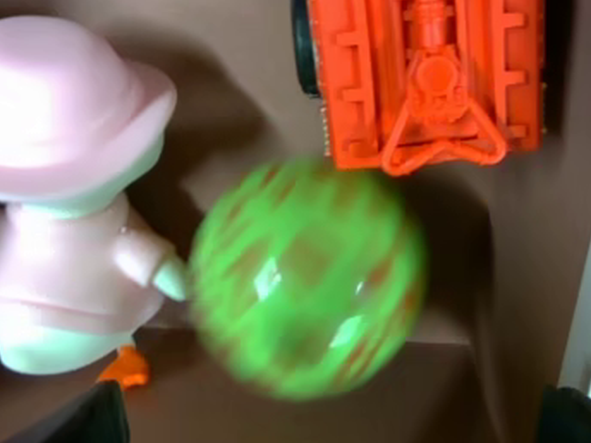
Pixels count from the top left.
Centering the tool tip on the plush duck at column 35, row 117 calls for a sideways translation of 76 millimetres to the left.
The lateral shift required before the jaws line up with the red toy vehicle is 13 millimetres to the right.
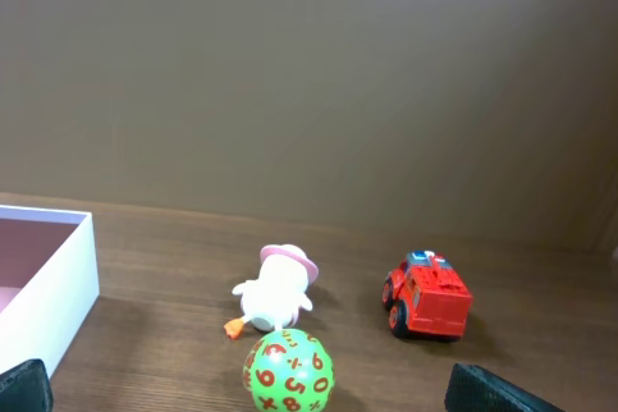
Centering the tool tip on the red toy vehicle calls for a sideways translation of 143 millimetres to the right.
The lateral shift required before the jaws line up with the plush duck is 10 millimetres to the right.
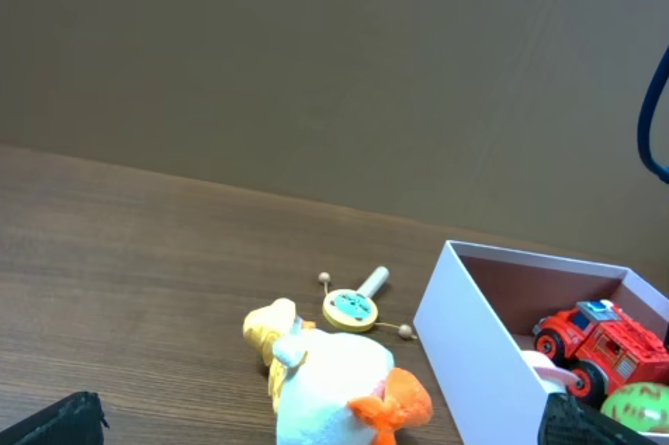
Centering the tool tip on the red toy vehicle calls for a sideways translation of 224 millimetres to the right.
